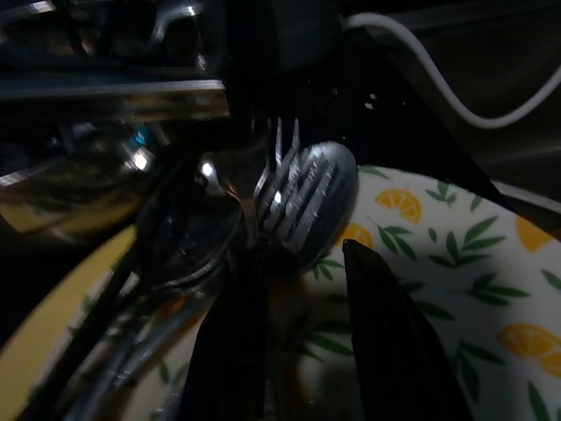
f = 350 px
I'd like the distance from the camera to point (457, 362). I need it in mm. A rough figure will do. Answer in a sentence. The depth of point (457, 362) is 112 millimeters.
Please give distance of point (112, 396) from point (457, 362). I need it in mm. A rough figure will do. Answer in a sentence. Point (112, 396) and point (457, 362) sit about 111 millimeters from each other.
How far is point (320, 113) from me, looking through this camera? I need it in mm. A rough figure will do. Answer in a sentence. Measured from the camera, point (320, 113) is 240 millimeters away.
Point (321, 269) is how far from the camera? I need it in mm. A rough figure will do. Answer in a sentence. The camera is separated from point (321, 269) by 136 millimeters.
